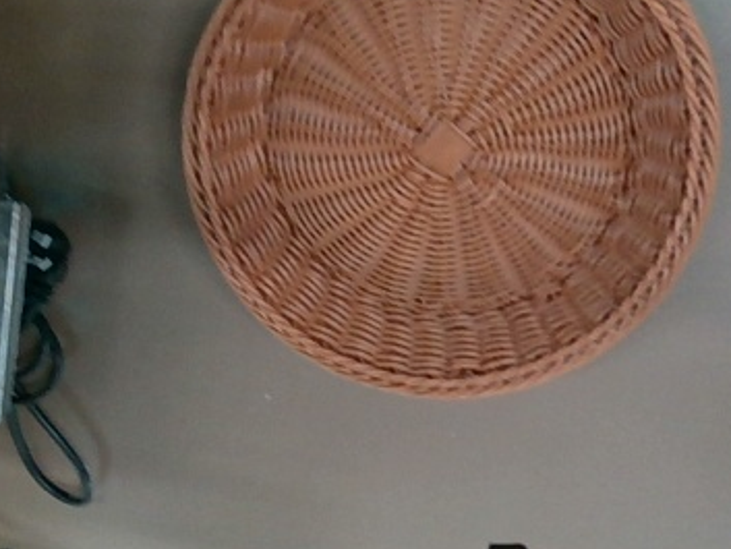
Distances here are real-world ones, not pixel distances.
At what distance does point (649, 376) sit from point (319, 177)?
25.8cm

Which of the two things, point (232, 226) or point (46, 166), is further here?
point (46, 166)

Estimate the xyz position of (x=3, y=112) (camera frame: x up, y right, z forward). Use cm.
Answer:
(10.4, -23.3, 51.6)

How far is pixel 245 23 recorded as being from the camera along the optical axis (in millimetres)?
433

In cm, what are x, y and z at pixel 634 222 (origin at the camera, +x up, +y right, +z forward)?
(3.0, 15.7, 46.8)

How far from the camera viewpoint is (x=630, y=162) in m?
0.47

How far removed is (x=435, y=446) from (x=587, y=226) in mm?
197

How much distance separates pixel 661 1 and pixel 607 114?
78 mm

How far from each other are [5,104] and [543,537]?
1.586ft

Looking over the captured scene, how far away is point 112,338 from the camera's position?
57.1cm

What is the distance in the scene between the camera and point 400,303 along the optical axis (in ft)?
1.71

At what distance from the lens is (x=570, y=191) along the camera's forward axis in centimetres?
48.3

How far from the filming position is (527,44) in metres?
0.45

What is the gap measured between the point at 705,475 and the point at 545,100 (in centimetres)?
29.7

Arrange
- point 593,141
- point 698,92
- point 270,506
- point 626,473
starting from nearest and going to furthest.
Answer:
point 698,92
point 593,141
point 626,473
point 270,506

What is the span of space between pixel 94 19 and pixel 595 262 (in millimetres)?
337

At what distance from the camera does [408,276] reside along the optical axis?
0.52 meters

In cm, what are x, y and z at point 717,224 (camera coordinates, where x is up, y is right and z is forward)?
(3.1, 21.8, 49.6)

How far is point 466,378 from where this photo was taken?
495 mm

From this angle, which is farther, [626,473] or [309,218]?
[626,473]

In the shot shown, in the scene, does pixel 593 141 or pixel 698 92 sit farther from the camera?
pixel 593 141

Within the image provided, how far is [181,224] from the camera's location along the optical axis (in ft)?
1.75

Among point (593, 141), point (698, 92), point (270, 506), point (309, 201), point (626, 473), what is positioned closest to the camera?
point (698, 92)
